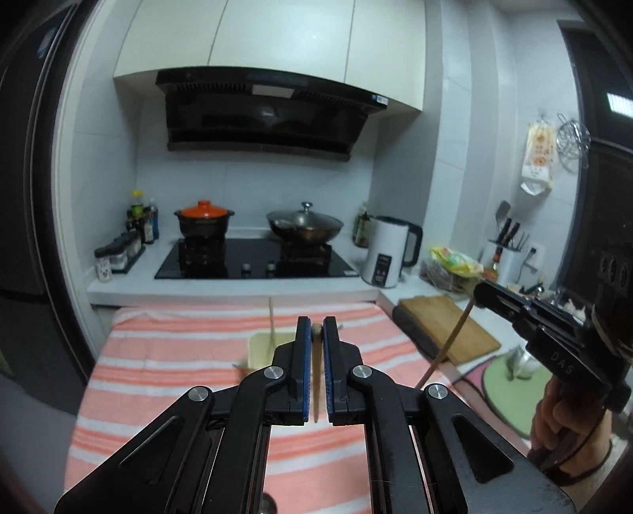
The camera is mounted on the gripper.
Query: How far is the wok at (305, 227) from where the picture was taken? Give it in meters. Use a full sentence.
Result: The wok at (305, 227) is at a depth of 0.879m.
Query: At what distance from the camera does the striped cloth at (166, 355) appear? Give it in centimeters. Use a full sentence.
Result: The striped cloth at (166, 355) has a depth from the camera of 48.5cm.
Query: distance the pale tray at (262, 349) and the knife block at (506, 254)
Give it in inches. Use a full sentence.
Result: The real-world distance between the pale tray at (262, 349) and the knife block at (506, 254) is approximately 35.0in.
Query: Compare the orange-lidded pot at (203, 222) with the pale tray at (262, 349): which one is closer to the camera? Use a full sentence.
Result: Comparing the orange-lidded pot at (203, 222) and the pale tray at (262, 349), the smaller distance from the camera belongs to the pale tray.
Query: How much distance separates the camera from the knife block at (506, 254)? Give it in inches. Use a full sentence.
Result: In camera coordinates, the knife block at (506, 254) has a depth of 27.9in.
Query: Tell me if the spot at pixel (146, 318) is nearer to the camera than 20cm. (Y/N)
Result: N.
